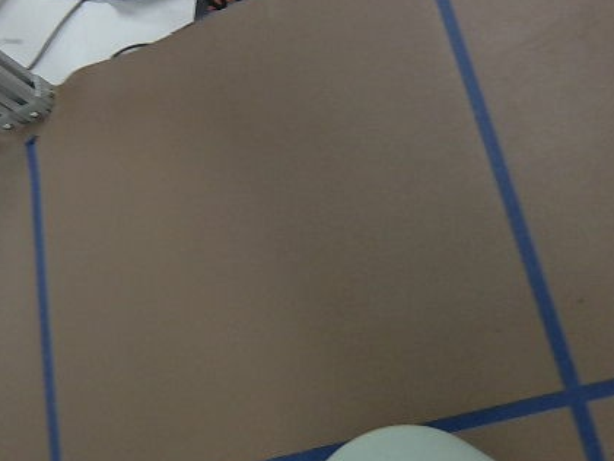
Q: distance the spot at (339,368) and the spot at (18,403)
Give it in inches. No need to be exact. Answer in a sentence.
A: A string stretched from the spot at (339,368) to the spot at (18,403) would measure 11 in.
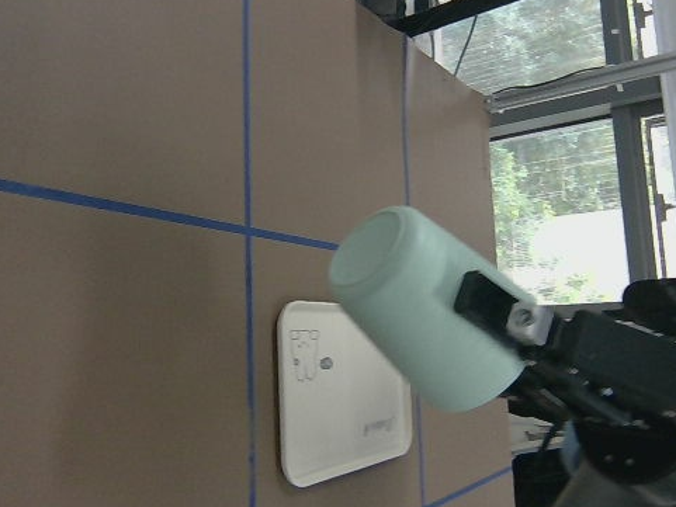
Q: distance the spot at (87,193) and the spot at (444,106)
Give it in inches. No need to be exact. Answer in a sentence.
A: A string stretched from the spot at (87,193) to the spot at (444,106) would measure 33 in.
